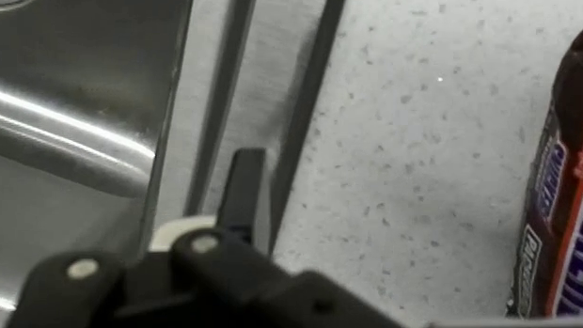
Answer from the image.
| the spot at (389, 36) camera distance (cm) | 22.6 |
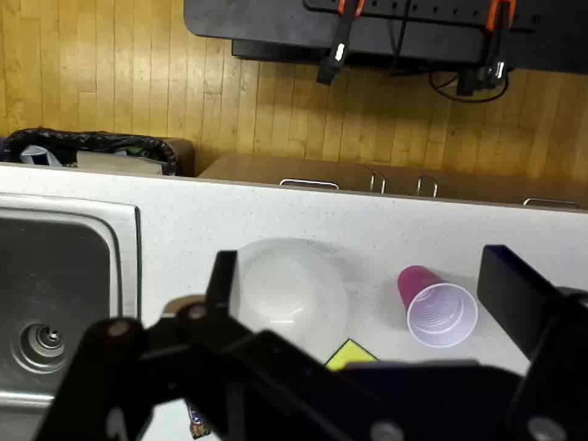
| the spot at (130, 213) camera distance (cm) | 66.1 |
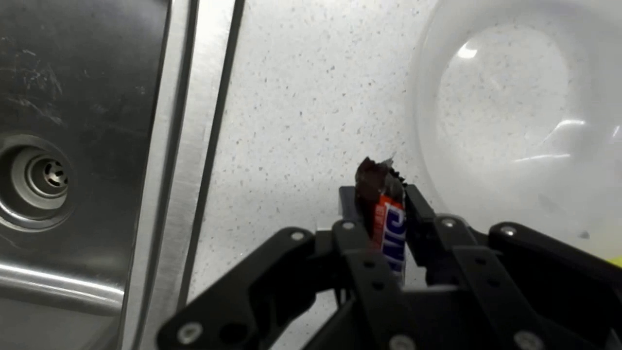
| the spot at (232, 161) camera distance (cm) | 29.1 |
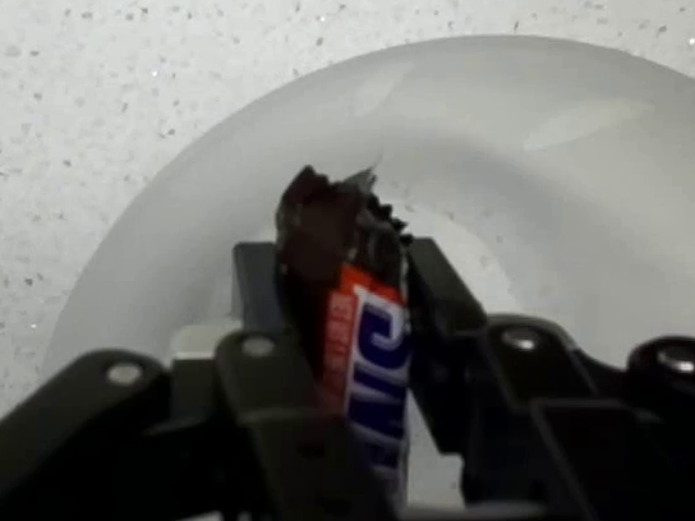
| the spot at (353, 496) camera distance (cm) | 9.5 |
